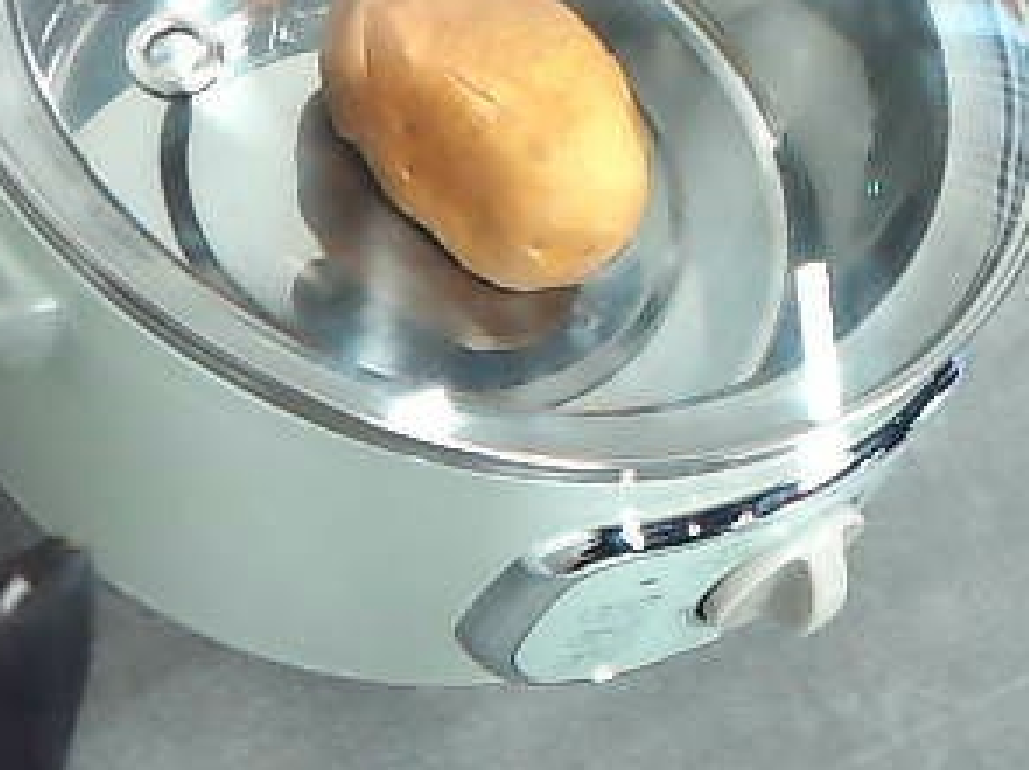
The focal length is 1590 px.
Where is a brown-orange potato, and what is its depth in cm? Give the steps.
Location: (488, 106)
Edges: (393, 204), (579, 19)
Size in the image = √((579 - 393)² + (204 - 19)²) = 262 px
Real size ≈ 6.3 cm
Distance from the camera = focal length × real size / size in the image = 1590 × 6.3 / 262 = 38.2 cm
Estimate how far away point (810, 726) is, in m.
0.41
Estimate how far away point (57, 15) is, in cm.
33.9
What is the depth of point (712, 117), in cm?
45.3
